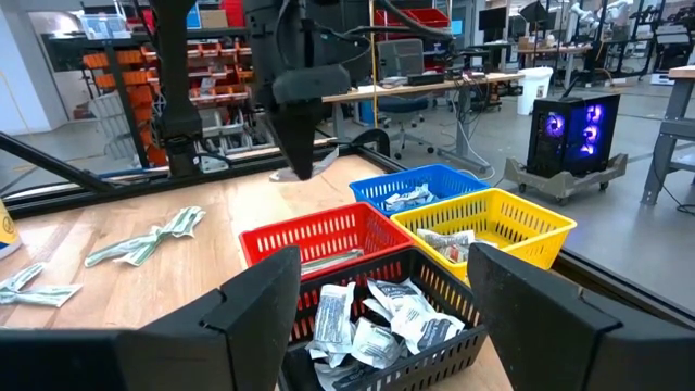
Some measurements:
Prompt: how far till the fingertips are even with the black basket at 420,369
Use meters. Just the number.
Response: 0.086

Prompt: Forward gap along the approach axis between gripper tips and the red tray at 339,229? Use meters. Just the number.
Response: 0.283

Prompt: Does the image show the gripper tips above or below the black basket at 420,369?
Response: Above

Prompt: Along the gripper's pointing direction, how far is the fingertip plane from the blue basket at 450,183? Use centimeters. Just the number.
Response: 38.3

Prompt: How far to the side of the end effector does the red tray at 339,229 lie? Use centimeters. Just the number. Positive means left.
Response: 2.2

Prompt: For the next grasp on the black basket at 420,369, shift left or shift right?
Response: right

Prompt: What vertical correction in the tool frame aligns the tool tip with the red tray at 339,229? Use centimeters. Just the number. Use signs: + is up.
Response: -12.5

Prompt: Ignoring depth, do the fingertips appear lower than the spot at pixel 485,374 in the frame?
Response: Nope

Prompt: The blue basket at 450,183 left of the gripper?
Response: Nope

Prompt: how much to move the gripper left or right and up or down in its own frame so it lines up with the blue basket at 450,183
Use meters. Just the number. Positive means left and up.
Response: [-0.133, -0.100]

